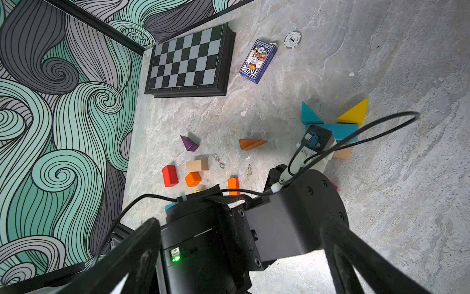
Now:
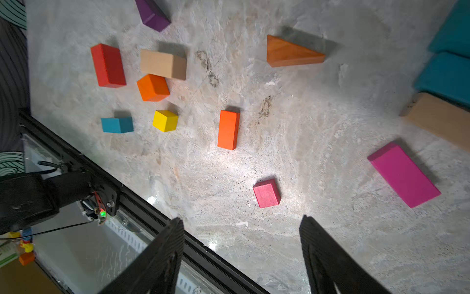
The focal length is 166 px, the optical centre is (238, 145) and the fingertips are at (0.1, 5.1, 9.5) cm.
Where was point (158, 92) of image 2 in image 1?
[195, 180]
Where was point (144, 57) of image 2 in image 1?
[187, 165]
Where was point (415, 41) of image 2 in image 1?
[298, 122]
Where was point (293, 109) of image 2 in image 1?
[262, 166]
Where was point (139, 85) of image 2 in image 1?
[186, 179]
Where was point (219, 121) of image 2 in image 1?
[228, 185]
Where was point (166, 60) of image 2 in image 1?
[198, 163]
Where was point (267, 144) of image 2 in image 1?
[255, 190]
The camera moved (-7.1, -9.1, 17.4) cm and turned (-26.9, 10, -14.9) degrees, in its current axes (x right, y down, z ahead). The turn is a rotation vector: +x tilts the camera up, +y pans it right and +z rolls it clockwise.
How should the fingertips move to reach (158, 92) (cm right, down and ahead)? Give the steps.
Match in image 1: (195, 180)
Lens distortion: small
With the camera's turn undone = (195, 180) rotated by (26.9, -10, 14.9) degrees = (163, 83)
Disparity in y = 83 − 92 = -9 px, too small to triangulate
Depth ≈ 25.1 cm
Right of the camera ≈ -12.3 cm
Down from the camera ≈ -7.4 cm
Offset = (right, down, depth) − fingertips = (-12.3, -7.4, 25.1) − (0.1, 5.1, 9.5) = (-12.4, -12.5, 15.6) cm
If I closed now, would that point be between the fingertips? no
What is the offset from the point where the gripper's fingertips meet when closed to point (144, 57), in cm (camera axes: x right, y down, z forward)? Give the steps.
Match in image 1: (187, 165)
Lens distortion: small, but non-square pixels can throw off triangulation
Depth ≈ 24.2 cm
Right of the camera ≈ -13.9 cm
Down from the camera ≈ -11.9 cm
Offset = (right, down, depth) − fingertips = (-13.9, -11.9, 24.2) − (0.1, 5.1, 9.5) = (-14.0, -17.0, 14.7) cm
If I closed now, would that point be between the fingertips? no
